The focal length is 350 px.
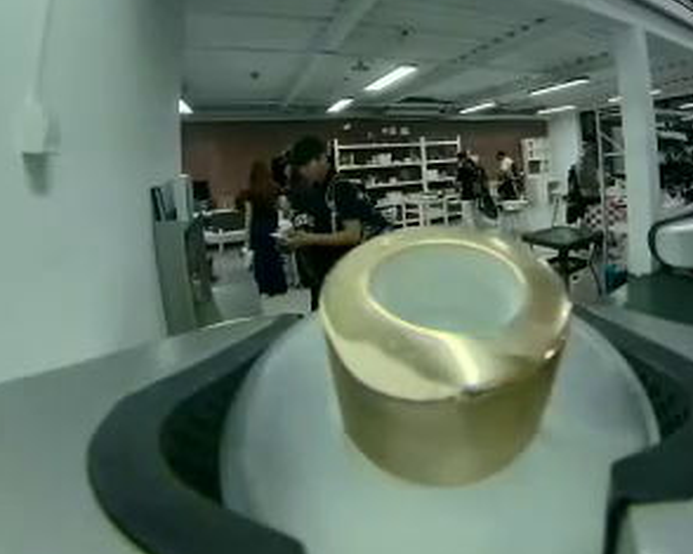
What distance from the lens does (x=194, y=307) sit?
1.82 metres

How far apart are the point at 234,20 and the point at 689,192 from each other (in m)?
5.11

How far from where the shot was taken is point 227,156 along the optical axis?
6288mm

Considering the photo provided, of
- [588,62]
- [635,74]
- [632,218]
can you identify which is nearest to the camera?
[635,74]

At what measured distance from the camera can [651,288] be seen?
2.46m

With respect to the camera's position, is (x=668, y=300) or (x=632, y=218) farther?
(x=632, y=218)

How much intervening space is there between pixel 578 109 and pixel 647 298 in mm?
4412

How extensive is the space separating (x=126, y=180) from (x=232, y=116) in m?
5.31

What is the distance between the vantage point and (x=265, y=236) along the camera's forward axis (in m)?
4.56

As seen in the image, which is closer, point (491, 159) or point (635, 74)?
point (635, 74)

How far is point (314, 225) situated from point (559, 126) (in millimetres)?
5733

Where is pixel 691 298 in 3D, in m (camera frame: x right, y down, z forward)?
(2.615, 0.402, 2.090)

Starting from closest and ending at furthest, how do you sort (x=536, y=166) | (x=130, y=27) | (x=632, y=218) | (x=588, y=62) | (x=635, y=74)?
1. (x=130, y=27)
2. (x=635, y=74)
3. (x=632, y=218)
4. (x=588, y=62)
5. (x=536, y=166)

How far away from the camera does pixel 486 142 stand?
19.793 feet

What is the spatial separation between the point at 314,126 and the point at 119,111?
18.645ft

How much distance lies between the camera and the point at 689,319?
1.89 metres

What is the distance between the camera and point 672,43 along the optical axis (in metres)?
2.32

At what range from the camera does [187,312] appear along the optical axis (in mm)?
1801

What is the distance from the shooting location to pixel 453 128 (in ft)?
19.60

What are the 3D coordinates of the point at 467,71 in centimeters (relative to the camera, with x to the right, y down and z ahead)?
(170.8, -293.9, 437.5)

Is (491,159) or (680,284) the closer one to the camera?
(680,284)

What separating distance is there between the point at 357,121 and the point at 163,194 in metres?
5.05

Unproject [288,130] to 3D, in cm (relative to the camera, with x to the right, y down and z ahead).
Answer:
(-114.7, -258.8, 627.0)
